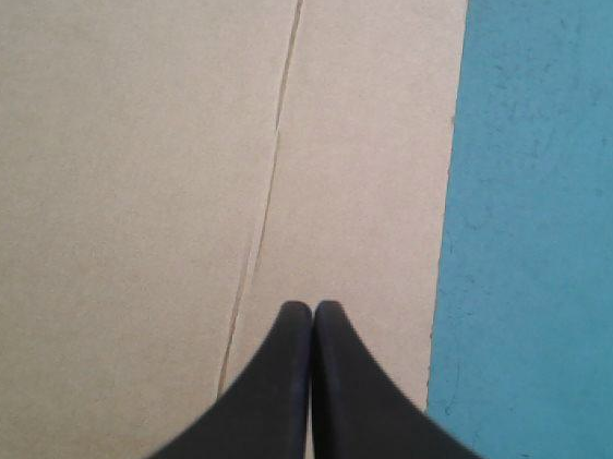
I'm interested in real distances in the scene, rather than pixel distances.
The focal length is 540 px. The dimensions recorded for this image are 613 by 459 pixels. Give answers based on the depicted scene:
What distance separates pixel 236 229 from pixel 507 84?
181mm

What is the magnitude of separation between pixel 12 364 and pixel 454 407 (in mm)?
218

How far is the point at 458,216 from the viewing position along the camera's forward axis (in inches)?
11.73

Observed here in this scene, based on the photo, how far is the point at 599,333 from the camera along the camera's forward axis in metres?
0.289

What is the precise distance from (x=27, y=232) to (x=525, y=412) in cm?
27.0

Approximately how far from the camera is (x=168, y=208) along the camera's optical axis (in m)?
0.290

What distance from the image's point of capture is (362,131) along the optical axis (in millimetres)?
306

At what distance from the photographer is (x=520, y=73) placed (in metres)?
0.319

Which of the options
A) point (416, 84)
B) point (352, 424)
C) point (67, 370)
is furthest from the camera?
point (416, 84)

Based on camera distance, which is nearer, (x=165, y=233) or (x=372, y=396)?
(x=372, y=396)

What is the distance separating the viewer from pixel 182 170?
29.5 centimetres

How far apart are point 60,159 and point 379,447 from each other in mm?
272

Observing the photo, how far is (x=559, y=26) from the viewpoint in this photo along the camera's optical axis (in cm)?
32.7

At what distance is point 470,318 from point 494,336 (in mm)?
15

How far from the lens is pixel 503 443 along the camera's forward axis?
275mm

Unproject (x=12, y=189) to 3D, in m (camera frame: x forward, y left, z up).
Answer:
(0.287, 0.156, 0.022)

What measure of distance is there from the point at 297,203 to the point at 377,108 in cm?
7.4

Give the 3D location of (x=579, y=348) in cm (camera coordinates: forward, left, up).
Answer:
(28.6, -14.2, -6.1)

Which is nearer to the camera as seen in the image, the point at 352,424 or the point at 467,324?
the point at 352,424

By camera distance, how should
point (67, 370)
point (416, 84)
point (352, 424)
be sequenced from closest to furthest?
point (352, 424) < point (67, 370) < point (416, 84)

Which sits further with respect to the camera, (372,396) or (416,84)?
(416,84)

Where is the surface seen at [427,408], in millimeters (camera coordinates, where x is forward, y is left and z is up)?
(276, -60, -89)

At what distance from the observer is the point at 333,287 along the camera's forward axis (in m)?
0.286
